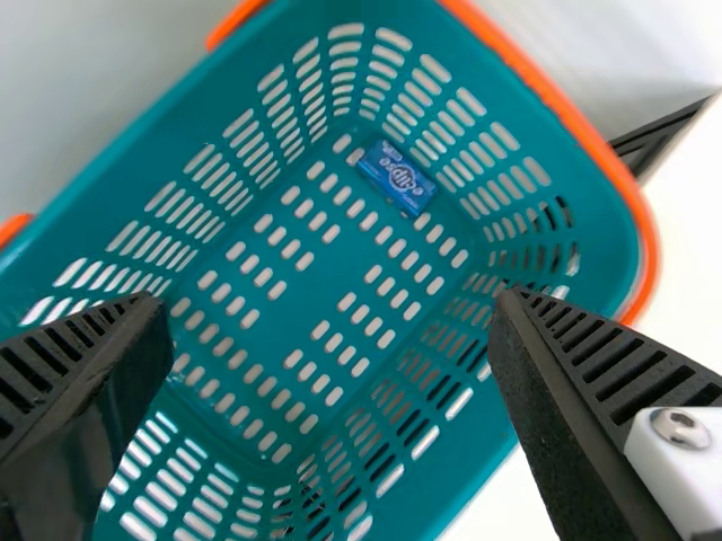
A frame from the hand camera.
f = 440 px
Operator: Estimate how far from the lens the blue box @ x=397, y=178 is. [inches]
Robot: Around 17 inches.
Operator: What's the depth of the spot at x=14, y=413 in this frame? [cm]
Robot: Around 7 centimeters.
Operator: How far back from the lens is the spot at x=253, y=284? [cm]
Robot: Around 42 centimeters.
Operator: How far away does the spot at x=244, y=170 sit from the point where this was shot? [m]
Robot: Around 0.34 meters.
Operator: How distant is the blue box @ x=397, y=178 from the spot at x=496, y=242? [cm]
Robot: Around 11 centimeters.
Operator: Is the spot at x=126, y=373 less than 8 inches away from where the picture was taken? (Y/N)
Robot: Y.
